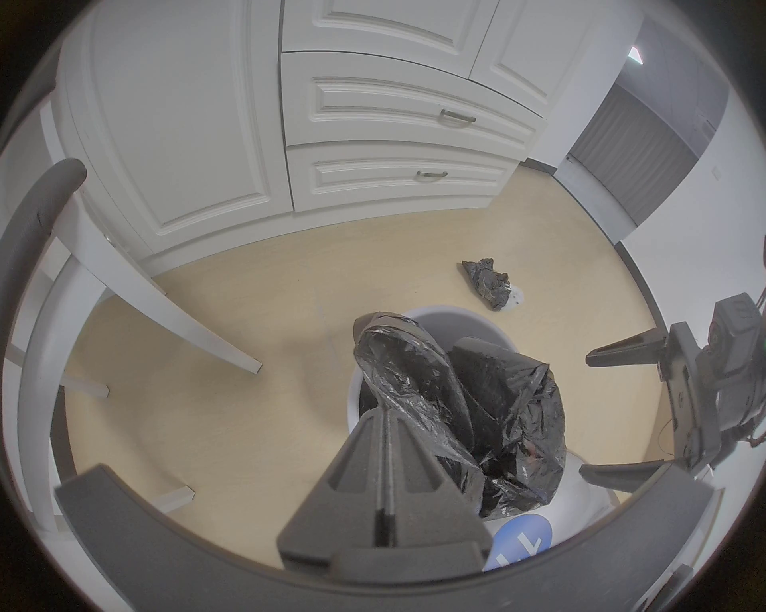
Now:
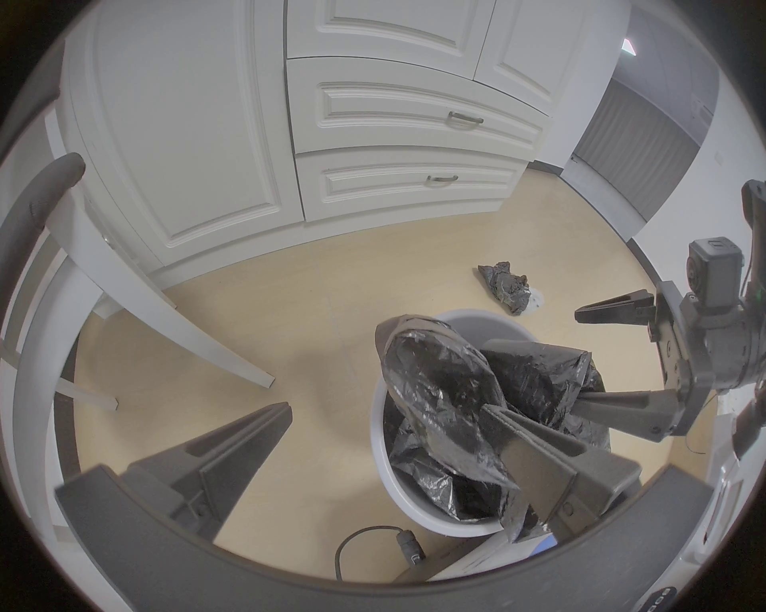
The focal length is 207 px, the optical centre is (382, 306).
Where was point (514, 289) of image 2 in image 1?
[495, 285]
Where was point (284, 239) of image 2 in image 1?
[273, 228]
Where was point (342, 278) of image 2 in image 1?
[329, 268]
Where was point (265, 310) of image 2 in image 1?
[253, 298]
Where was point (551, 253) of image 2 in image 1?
[536, 251]
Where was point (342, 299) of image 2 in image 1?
[328, 288]
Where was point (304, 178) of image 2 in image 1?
[294, 170]
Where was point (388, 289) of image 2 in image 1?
[373, 280]
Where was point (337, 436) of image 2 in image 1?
[320, 420]
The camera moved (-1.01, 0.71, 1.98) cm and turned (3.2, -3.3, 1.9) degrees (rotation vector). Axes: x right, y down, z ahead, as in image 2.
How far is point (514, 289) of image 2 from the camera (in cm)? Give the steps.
Same point in image 1: (495, 285)
Lens distortion: too large to triangulate
Depth by eye ≈ 48.3 cm
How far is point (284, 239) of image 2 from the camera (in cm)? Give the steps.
Same point in image 1: (273, 228)
Lens distortion: too large to triangulate
Depth by eye ≈ 51.9 cm
